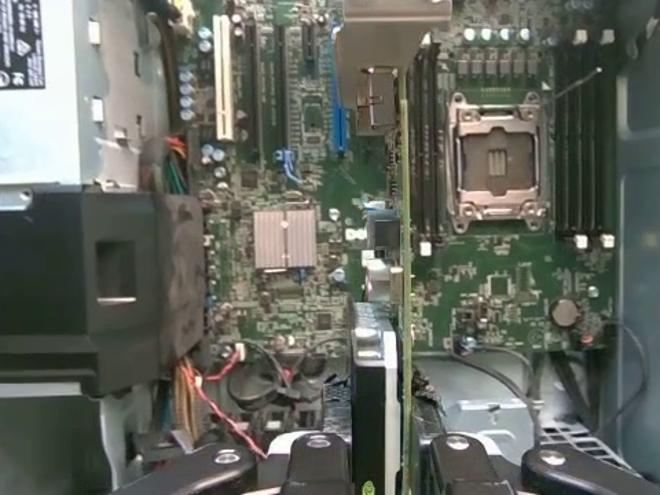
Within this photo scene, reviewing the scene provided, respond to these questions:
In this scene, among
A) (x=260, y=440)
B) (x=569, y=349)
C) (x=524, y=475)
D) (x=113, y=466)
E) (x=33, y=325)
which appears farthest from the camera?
(x=569, y=349)

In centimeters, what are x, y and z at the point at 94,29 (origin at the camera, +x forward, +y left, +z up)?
(27.1, 11.8, 10.9)

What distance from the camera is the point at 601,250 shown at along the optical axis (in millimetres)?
399

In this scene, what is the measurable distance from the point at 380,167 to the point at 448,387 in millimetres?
176

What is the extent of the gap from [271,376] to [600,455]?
0.243 metres

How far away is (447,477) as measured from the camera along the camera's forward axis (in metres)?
0.094

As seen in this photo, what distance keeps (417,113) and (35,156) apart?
0.249 m

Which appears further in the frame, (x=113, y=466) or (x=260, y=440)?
(x=260, y=440)

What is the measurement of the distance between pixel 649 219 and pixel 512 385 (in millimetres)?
148

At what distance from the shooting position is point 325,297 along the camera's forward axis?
404mm

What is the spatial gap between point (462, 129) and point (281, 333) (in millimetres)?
200

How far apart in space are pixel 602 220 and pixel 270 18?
287 mm

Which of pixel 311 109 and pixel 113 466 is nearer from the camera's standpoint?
pixel 113 466

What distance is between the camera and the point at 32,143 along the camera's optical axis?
0.250 meters

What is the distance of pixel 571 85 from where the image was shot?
0.386 m

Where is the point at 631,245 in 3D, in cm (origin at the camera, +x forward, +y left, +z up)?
(38.1, -21.8, 0.1)

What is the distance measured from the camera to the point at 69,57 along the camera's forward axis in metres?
0.249

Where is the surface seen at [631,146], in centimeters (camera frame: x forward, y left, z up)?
(37.9, -21.8, 7.3)

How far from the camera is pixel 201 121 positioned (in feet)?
1.285

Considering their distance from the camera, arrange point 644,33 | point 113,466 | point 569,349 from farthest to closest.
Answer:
point 569,349, point 644,33, point 113,466

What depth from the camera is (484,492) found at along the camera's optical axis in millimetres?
87

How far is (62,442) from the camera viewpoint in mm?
368

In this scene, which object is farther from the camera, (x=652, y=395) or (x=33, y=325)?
(x=652, y=395)
